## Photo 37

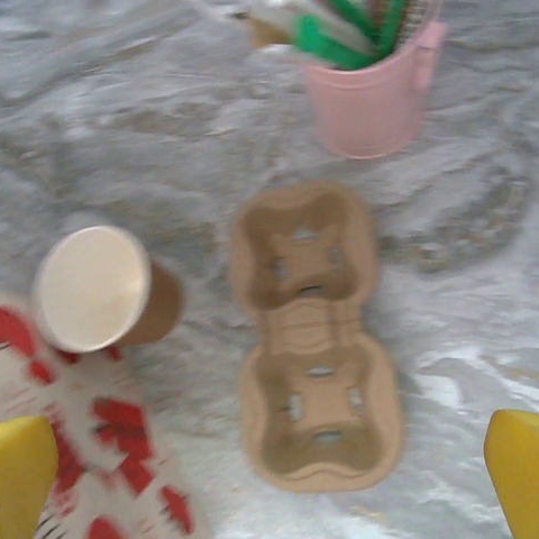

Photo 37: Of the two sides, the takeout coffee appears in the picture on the left.
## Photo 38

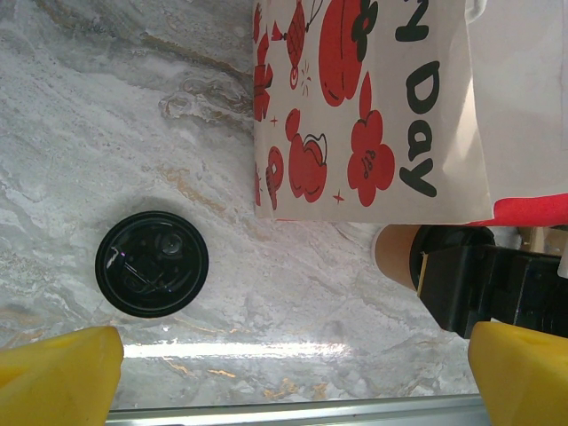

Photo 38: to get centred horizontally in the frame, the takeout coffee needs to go left.
